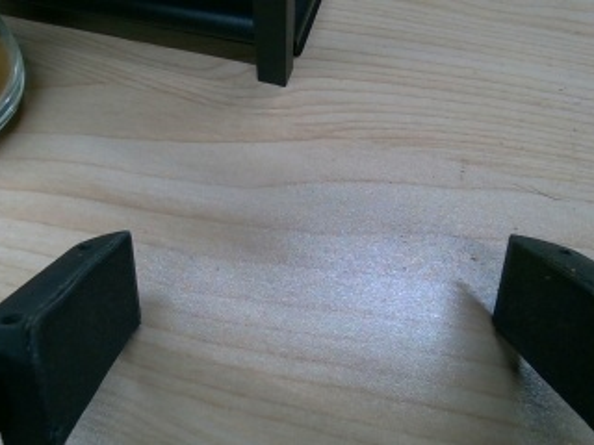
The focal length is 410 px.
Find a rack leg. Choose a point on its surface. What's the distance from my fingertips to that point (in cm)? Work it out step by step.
Where the fingertips would meet: at (311, 245), depth ≈ 11.2 cm
Rack leg: at (275, 43), depth ≈ 15.8 cm
Ahead = object depth - fingertip depth = 15.8 - 11.2 = 4.6 cm
Right of the fingertips ≈ -1.0 cm
Down from the fingertips ≈ -7.7 cm
Straight-line distance = sqrt(ahead^2 + right^2 + down^2) = sqrt(4.6^2 + (-1.0)^2 + (-7.7)^2) = 9.0 cm
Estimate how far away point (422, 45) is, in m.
0.18
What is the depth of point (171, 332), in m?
0.14
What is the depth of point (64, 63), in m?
0.19
